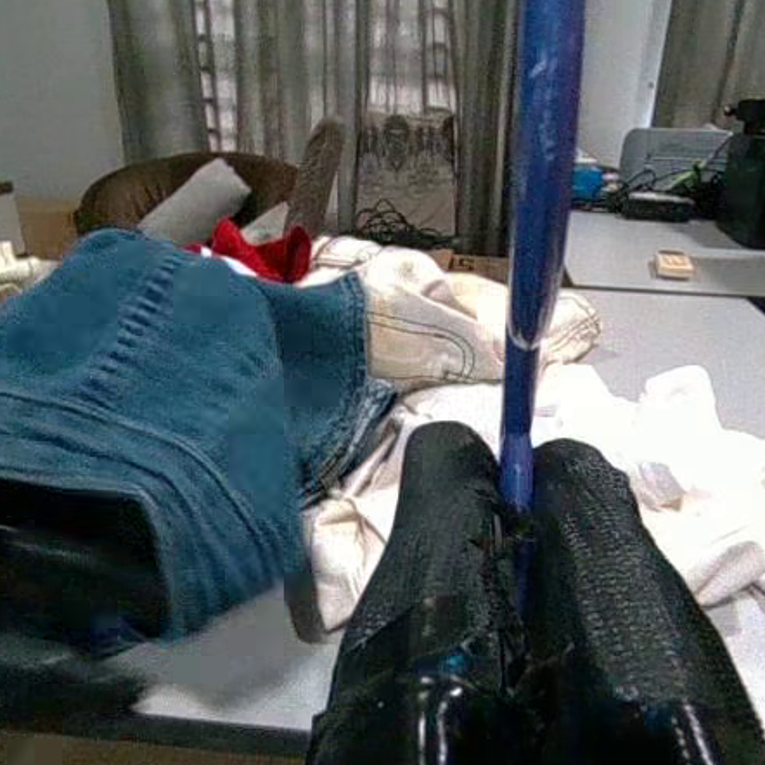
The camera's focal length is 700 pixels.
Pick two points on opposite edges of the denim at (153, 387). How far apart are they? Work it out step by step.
Physical size ≈ 17.2 cm
Edge pixels: (14, 299), (318, 492)
Size in the image = √((318 - 14)² + (492 - 299)²) = 360 px
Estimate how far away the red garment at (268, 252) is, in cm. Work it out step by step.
Physical size ≈ 7.5 cm
Edge pixels: (210, 245), (309, 257)
Size in the image = √((309 - 210)² + (257 - 245)²) = 100 px
Distance = focal length · physical size / size in the image = 700 · 7.5 / 100 = 52.5 cm
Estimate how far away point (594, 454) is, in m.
0.092
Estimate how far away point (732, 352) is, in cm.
69.9
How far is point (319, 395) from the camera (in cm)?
39.4
